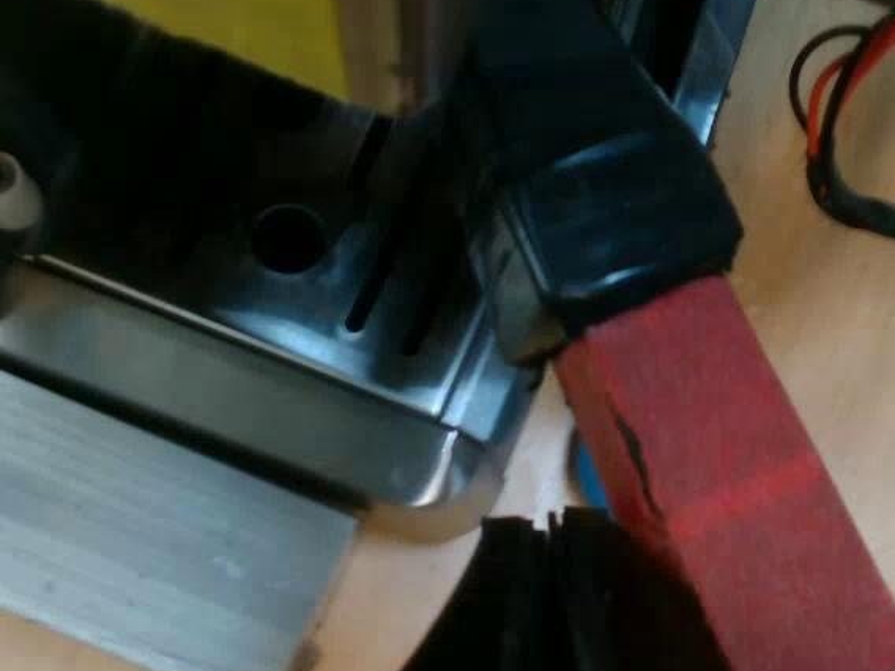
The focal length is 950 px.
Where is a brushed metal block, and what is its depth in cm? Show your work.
Position in the image: (142, 544)
Opposite edges: (98, 648), (181, 447)
Apparent size = sqrt((181 - 98)^2 + (648 - 447)^2) = 217 px
Actual size ≈ 5.0 cm
Distance from the camera = focal length * actual size / apparent size = 950 * 5.0 / 217 = 21.9 cm
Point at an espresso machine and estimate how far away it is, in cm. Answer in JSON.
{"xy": [237, 402], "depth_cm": 24.2}
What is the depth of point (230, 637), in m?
0.229
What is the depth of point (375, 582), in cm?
28.8
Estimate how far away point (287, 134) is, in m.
0.258
